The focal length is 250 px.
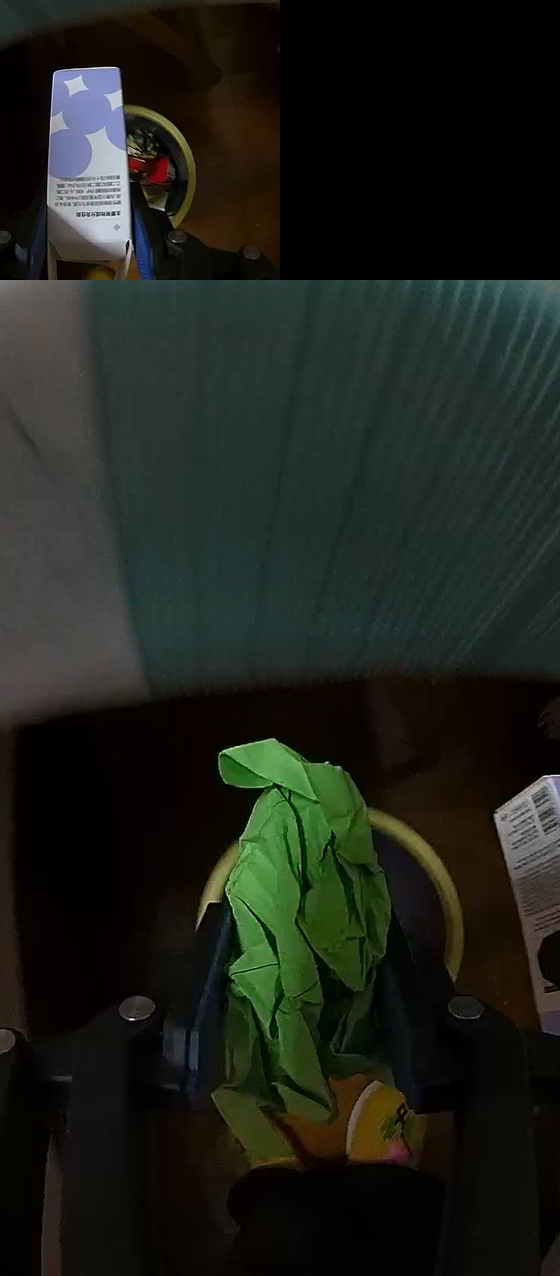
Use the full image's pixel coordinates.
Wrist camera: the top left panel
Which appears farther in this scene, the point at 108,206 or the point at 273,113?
the point at 273,113

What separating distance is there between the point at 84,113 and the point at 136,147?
37.8 cm

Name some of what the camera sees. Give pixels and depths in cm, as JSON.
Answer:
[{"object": "round yellow-rimmed bin", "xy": [185, 147], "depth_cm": 39.8}]

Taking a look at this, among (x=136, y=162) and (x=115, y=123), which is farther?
(x=136, y=162)

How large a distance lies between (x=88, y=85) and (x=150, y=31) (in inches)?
24.83

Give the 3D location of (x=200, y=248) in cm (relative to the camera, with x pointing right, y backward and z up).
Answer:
(2.0, -7.2, -3.4)

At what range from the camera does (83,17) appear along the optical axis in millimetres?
112

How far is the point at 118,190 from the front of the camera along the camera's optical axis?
0.315 ft

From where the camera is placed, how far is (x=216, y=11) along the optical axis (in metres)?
0.658

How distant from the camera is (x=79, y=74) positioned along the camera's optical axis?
4.21 inches

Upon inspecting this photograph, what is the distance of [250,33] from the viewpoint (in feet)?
2.087

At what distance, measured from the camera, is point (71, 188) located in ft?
0.302

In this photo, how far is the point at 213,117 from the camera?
0.623 m

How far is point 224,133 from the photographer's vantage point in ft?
2.019

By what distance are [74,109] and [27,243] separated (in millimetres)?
57

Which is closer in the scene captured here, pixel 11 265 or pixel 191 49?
pixel 11 265

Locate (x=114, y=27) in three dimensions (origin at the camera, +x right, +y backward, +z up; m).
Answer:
(-0.067, -0.684, 0.329)

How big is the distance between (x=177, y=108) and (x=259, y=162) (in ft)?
0.845
